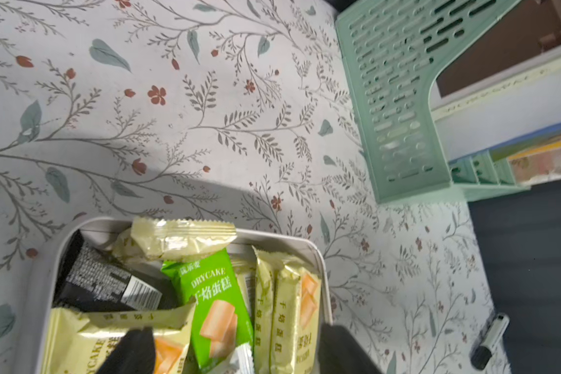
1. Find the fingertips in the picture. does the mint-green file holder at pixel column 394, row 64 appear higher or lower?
Higher
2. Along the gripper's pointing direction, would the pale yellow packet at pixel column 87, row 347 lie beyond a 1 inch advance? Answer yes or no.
Yes
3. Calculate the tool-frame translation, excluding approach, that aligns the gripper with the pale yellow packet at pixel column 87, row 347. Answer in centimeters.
7.0 centimeters to the left, 6.2 centimeters down
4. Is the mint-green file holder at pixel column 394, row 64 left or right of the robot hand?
Right
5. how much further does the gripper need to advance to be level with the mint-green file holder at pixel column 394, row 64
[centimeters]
Approx. 35.5 centimeters
